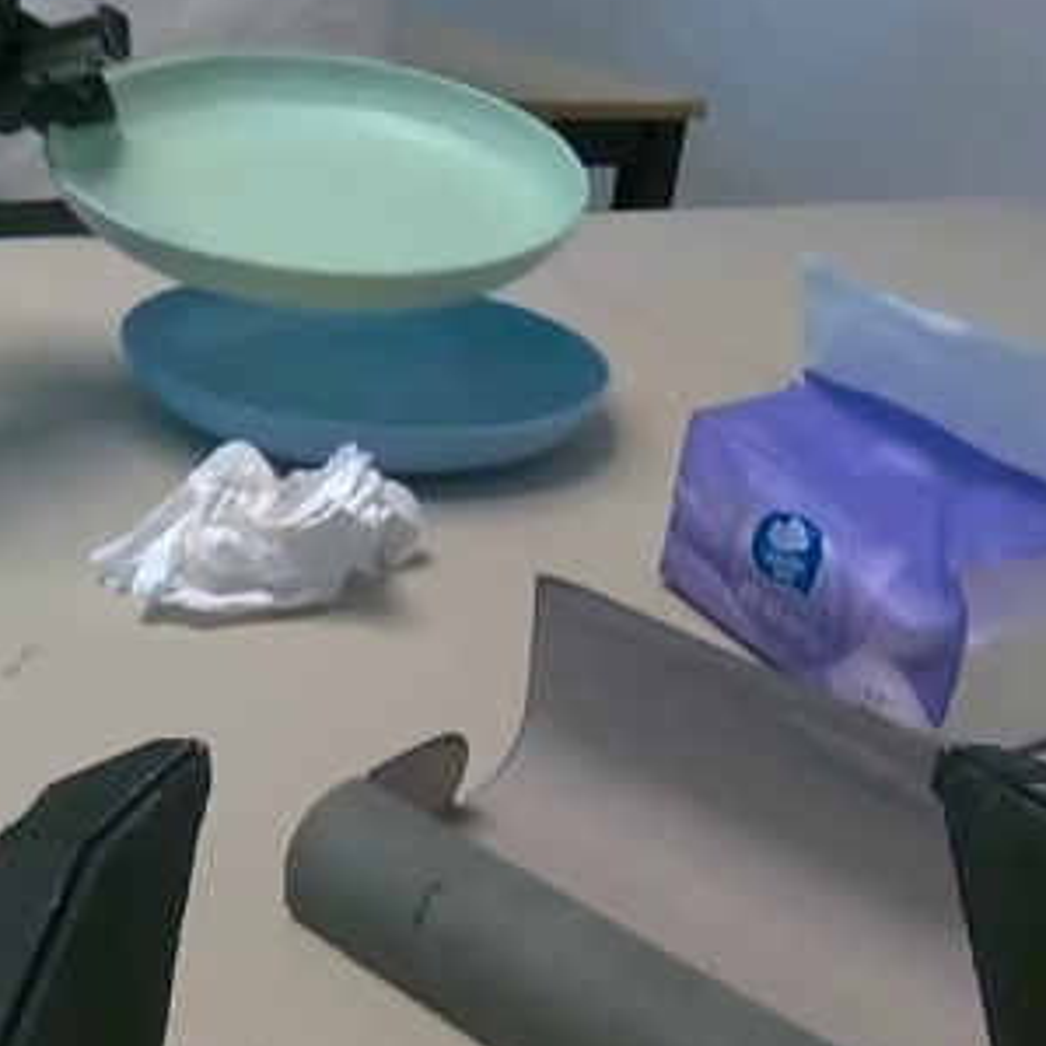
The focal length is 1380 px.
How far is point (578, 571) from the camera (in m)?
0.436
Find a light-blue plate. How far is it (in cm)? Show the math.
Position in the image: (365, 379)
Edge pixels: (132, 377), (608, 393)
Size in pixels = √((608 − 132)² + (393 − 377)²) = 476 px
True size ≈ 17.5 cm
Distance from the camera = focal length × true size ÷ size in pixels = 1380 × 17.5 ÷ 476 = 50.7 cm
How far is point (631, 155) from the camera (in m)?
1.554
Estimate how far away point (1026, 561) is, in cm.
33.8
